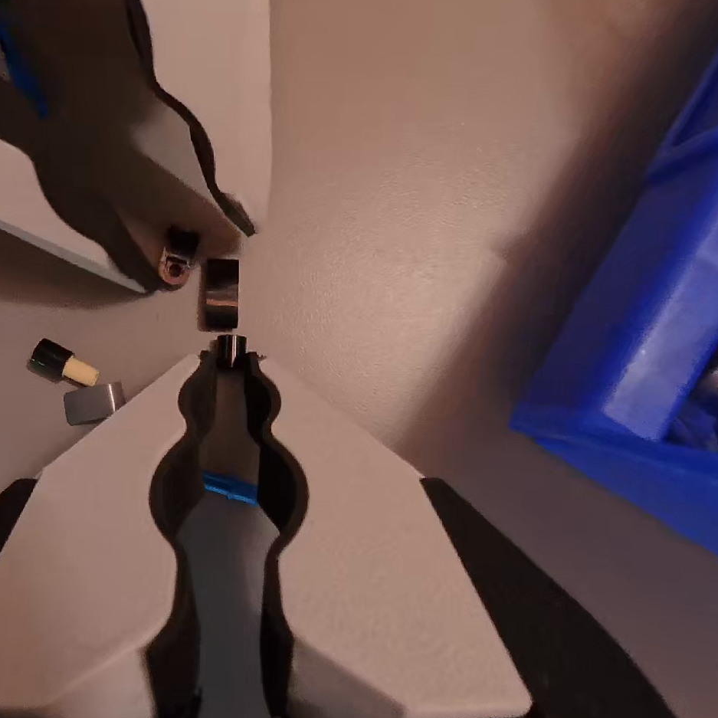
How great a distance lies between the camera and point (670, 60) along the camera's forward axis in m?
0.192

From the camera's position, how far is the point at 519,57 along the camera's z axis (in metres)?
0.180

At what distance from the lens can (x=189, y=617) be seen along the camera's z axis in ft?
0.239

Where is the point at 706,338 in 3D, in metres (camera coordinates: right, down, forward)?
(0.058, -0.002, 0.125)

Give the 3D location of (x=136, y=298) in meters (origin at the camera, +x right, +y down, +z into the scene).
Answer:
(-0.057, -0.015, 0.147)

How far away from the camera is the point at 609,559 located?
0.175m

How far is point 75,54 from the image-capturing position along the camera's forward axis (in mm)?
149

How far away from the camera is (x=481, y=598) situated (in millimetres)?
78

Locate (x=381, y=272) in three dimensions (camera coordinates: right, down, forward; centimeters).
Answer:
(0.3, -2.1, 16.5)

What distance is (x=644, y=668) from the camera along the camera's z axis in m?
0.175

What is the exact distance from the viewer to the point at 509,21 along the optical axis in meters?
0.180

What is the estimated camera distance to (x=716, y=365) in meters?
0.136
